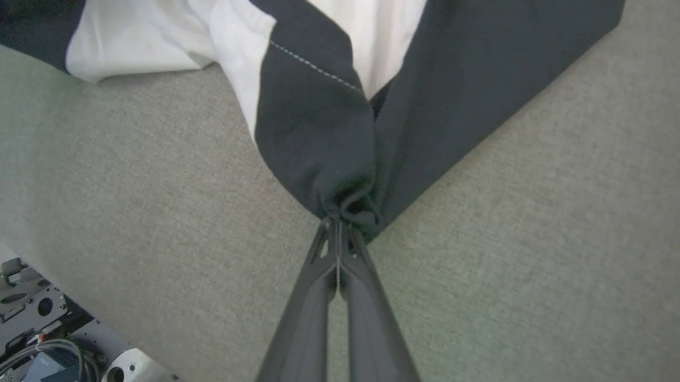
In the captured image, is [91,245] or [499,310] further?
[91,245]

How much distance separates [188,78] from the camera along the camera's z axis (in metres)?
0.159

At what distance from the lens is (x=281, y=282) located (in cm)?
13.4

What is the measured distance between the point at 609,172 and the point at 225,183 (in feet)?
0.662

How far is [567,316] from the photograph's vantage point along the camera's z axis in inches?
4.57

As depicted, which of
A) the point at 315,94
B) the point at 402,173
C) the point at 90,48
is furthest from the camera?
the point at 90,48

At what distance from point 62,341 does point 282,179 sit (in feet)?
1.584

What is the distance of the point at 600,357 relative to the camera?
112 mm

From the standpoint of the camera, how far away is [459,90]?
0.137 metres

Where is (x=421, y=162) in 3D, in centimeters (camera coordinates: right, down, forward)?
(4.2, -1.4, 13.2)

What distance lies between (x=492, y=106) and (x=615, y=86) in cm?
7.9

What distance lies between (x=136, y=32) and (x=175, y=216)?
0.113 metres

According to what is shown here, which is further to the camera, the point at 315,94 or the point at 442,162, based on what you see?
the point at 442,162

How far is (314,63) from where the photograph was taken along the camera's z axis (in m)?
0.105

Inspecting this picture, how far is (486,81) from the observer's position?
5.37 inches

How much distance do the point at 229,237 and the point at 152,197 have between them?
5.4 centimetres

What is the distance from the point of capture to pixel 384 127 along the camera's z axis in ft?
0.415

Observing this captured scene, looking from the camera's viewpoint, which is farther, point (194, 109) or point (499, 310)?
point (194, 109)

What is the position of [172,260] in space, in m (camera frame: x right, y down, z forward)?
(-0.093, 0.040, 0.148)

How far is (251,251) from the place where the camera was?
0.139m

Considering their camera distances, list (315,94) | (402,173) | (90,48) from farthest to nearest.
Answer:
(90,48), (402,173), (315,94)

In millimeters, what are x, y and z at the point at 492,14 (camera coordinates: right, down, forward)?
(85, -96, 139)

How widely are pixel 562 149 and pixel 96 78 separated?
277 millimetres
